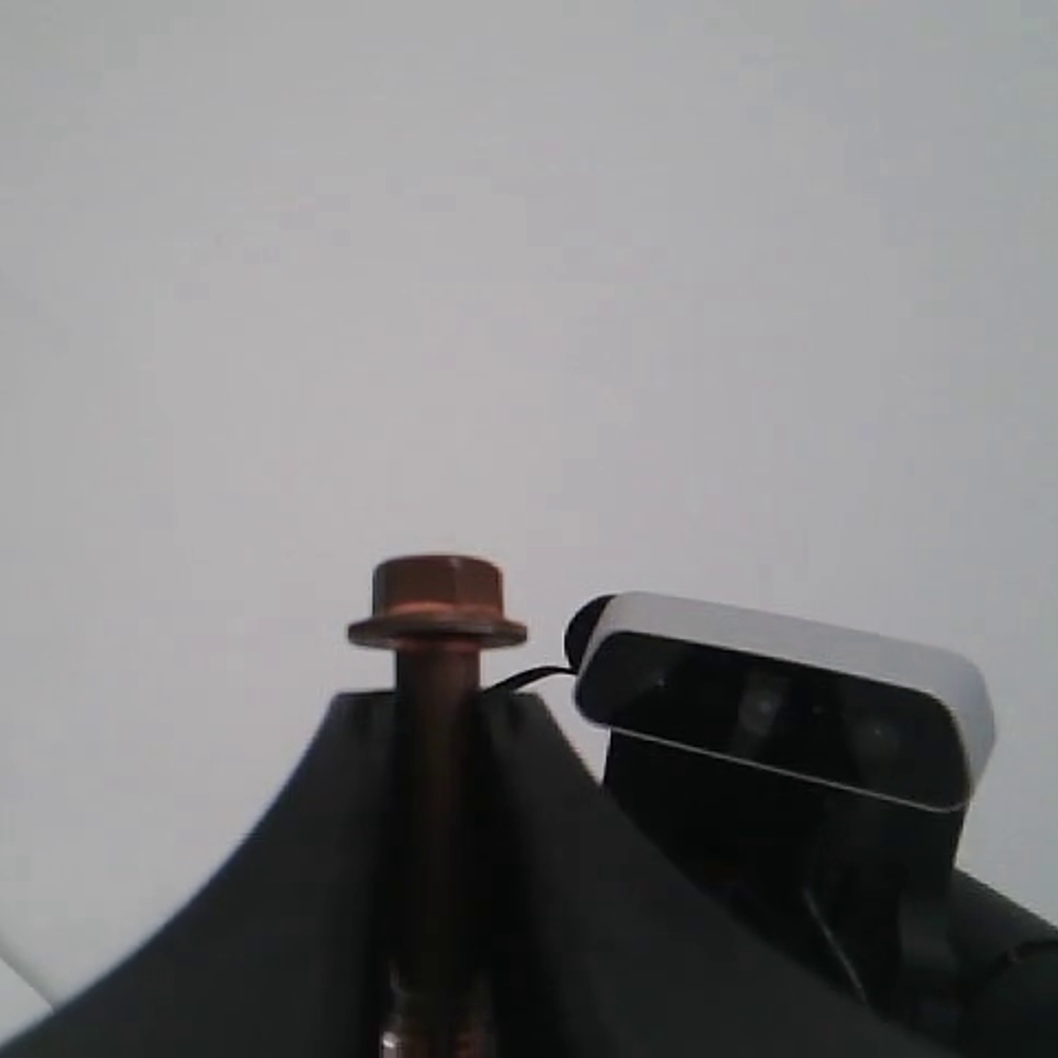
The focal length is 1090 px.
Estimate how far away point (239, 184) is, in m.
0.753
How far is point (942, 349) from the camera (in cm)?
64.5
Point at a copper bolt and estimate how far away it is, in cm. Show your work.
Position in the image: (437, 605)
Endpoints: (394, 957), (447, 557)
Apparent span = sqrt((447 - 394)^2 + (957 - 557)^2) = 403 px
Real span ≈ 4.0 cm
Distance = focal length * real span / apparent span = 1090 * 4.0 / 403 = 10.8 cm
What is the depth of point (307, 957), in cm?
6.9
